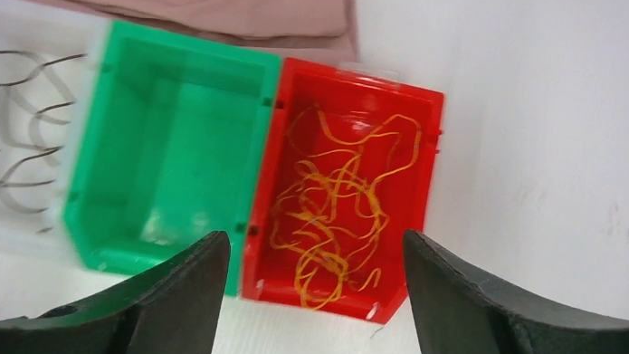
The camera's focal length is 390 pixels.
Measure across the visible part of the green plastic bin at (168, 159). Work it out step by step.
Physical size ≈ 12.1 cm
Edges: (81, 140), (258, 174)
Size in the image = √((258 - 81)² + (174 - 140)²) = 180 px
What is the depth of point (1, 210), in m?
0.324
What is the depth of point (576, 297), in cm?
35.9
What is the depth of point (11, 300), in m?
0.323
